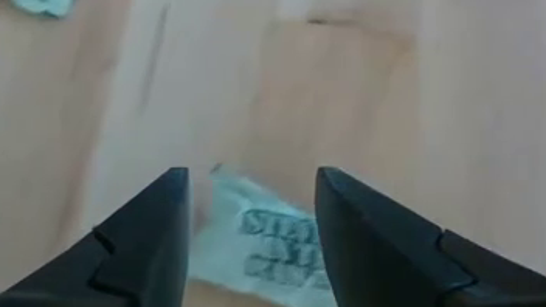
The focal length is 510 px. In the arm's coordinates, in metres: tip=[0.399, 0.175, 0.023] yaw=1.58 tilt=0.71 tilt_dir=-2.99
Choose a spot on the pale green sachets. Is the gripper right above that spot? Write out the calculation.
Pale green sachets: at (269, 251)
Going straight down, the gripper lands at: (266, 209)
Error right in the picture ≈ 0.000 m
Error up in the picture ≈ -0.011 m
Picture right, in the arm's axes = (cos(yaw), sin(yaw)) = (cos(1.58), sin(1.58)) = (-0.009, 1.000)
Picture up, in the arm's axes = (-sin(yaw), cos(yaw)) = (-1.000, -0.009)
Move = error right × picture right + error up × picture up = 0.000 × (-0.009, 1.000) + (-0.011) × (-1.000, -0.009) = (0.011, 0.000) m
Goal = tip + move = (0.399, 0.175) + (0.011, 0.000) = (0.410, 0.175) m
Distance to move = √(0.011² + 0.000²) = 0.011 m
Lined up (within 0.02 m)? 0.011 < 0.02, so yes
